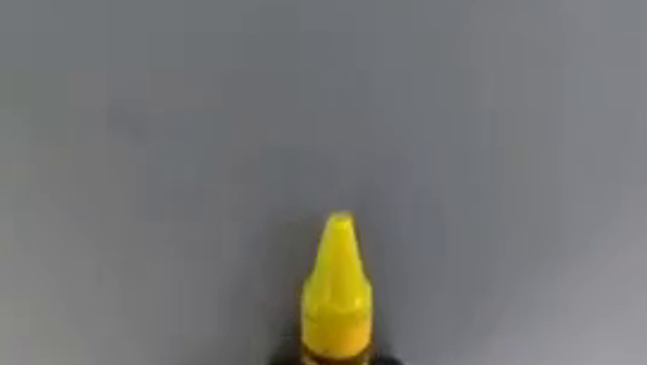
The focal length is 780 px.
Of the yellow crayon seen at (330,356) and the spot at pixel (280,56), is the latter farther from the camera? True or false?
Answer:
False
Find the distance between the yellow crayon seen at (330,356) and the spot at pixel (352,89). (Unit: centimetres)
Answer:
About 3.5 cm
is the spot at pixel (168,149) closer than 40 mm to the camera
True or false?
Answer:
False
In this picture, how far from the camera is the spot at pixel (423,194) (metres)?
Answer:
About 0.088 m
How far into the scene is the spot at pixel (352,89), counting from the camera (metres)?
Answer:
About 0.079 m
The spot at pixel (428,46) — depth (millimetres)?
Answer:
About 78 mm
